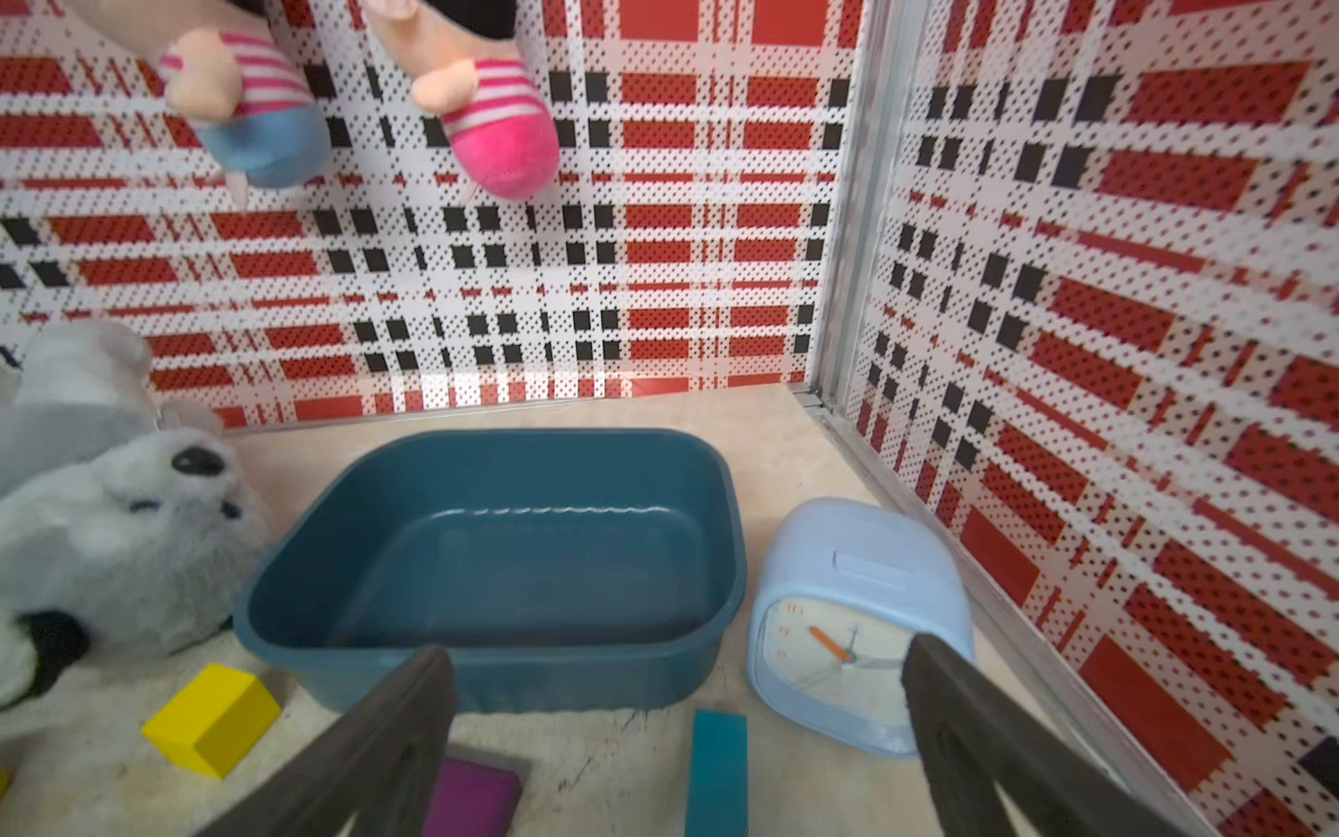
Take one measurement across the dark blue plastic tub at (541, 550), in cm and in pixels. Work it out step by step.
Physical span ~ 16.5 cm
Edge pixels: (487, 431), (491, 711)
Span in the image = sqrt((491 - 487)**2 + (711 - 431)**2) = 280 px
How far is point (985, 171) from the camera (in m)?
0.360
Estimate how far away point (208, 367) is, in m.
0.474
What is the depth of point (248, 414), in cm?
50.1
